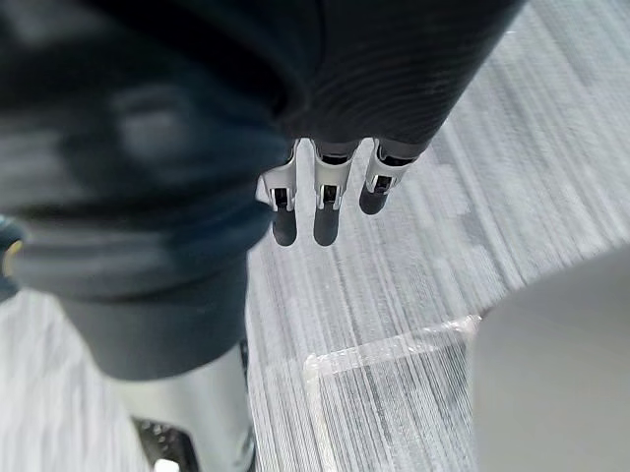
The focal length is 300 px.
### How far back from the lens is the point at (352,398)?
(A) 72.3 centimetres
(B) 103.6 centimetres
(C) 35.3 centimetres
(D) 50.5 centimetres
(D) 50.5 centimetres

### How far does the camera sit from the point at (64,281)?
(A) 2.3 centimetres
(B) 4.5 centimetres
(B) 4.5 centimetres

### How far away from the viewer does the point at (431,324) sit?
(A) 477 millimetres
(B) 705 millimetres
(A) 477 millimetres

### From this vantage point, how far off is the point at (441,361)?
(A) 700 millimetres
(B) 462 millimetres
(B) 462 millimetres

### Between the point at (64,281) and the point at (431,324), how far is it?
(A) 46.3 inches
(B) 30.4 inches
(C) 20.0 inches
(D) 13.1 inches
(C) 20.0 inches

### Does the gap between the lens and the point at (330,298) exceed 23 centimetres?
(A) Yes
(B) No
(A) Yes

